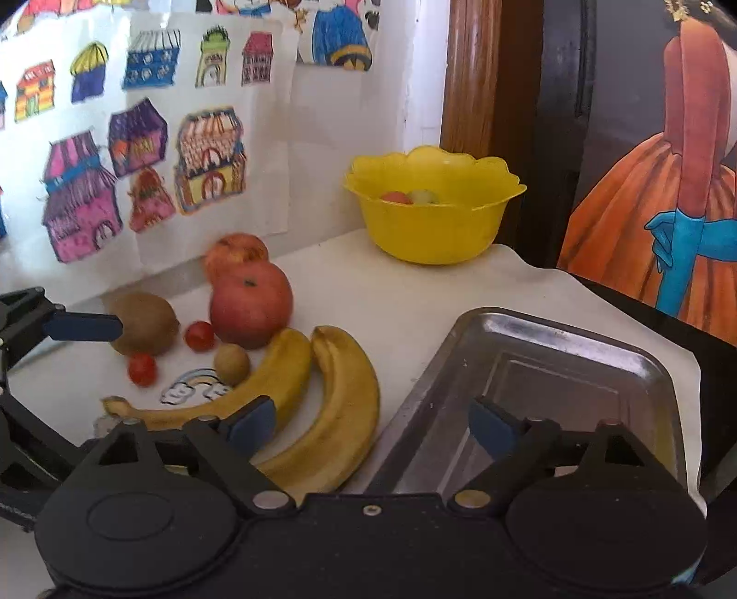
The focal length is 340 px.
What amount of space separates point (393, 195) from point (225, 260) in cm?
21.8

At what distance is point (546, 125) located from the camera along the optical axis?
20.40 inches

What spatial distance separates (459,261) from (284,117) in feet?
0.86

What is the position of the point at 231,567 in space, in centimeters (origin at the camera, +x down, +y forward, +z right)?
(3.7, 3.8, -2.1)

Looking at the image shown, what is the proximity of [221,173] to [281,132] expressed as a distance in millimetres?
86

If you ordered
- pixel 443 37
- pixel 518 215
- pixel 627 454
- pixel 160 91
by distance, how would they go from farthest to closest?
pixel 518 215
pixel 443 37
pixel 160 91
pixel 627 454

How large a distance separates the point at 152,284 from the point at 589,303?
0.49 meters

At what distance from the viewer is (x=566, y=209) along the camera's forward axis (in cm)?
57.8

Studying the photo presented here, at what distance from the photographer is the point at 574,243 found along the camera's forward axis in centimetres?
60.0

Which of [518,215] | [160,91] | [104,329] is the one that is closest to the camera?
[104,329]

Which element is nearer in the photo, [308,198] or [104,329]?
[104,329]

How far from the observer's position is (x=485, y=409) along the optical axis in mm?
109

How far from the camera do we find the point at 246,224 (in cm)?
35.8

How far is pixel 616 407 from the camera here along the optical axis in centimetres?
21.1

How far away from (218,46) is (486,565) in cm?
39.3

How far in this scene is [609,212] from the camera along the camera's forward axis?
0.53 meters

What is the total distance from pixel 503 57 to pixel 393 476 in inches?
20.55

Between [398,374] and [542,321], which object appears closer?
[398,374]

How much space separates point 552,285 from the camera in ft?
1.25

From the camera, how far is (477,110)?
0.40 metres

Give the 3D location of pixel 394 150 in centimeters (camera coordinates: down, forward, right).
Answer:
(-26.0, 49.2, 3.3)

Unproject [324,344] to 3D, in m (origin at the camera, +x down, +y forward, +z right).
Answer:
(0.018, 0.232, -0.033)

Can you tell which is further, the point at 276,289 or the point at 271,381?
the point at 276,289
